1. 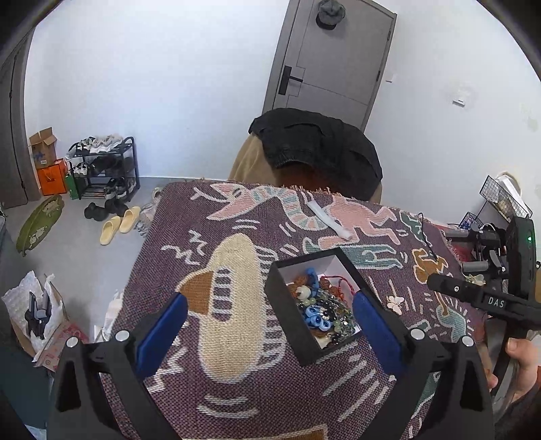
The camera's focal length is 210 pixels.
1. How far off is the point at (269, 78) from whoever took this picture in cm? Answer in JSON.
{"answer_cm": 121}
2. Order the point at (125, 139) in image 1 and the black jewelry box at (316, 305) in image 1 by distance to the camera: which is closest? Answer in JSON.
{"answer": "black jewelry box at (316, 305) in image 1"}
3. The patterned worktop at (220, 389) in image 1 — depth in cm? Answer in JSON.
{"answer_cm": 16}
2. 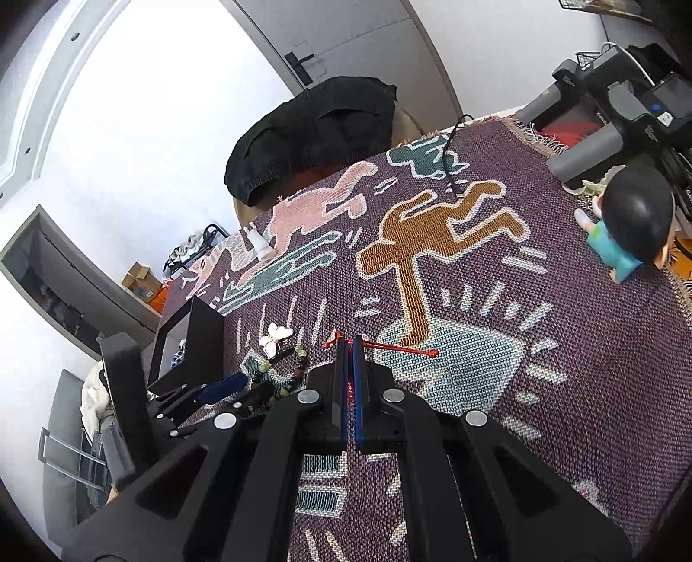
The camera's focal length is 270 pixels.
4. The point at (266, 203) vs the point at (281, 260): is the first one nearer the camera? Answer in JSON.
{"answer": false}
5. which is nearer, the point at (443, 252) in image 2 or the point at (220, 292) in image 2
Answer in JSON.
{"answer": "point at (443, 252) in image 2"}
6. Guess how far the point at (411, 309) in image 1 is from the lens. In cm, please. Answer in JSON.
{"answer_cm": 29}
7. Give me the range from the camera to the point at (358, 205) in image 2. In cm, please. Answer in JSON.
{"answer_cm": 37}
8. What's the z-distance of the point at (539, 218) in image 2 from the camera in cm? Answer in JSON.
{"answer_cm": 20}
